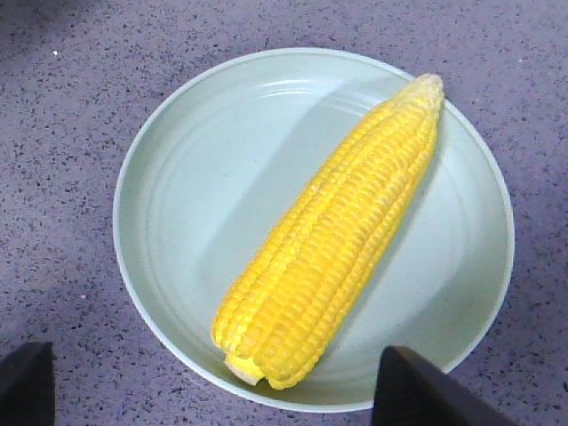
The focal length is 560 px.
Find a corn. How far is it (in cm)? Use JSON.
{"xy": [279, 316], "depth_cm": 24.1}
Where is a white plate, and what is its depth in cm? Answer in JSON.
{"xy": [225, 154], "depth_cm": 31.6}
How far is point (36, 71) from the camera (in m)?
0.348
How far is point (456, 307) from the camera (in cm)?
27.5
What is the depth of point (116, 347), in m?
0.284
